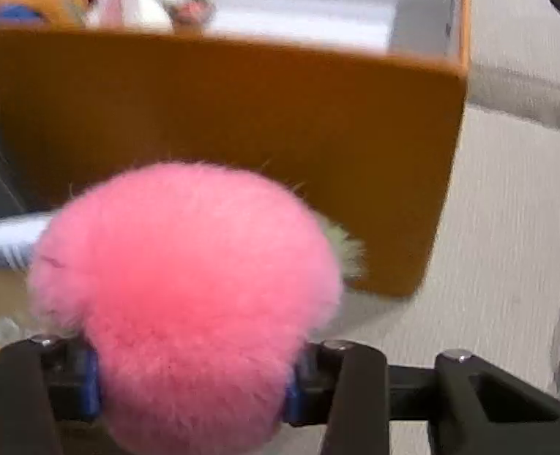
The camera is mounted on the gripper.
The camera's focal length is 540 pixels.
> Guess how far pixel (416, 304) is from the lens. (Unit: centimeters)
About 22.6 cm
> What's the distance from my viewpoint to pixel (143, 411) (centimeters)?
About 10.3 cm
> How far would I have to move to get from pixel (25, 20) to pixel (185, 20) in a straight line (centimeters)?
About 10.2 cm
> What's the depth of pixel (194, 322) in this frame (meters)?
About 0.104 m
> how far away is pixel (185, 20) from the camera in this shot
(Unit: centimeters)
About 33.1 cm
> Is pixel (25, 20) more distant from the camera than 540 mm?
Nope
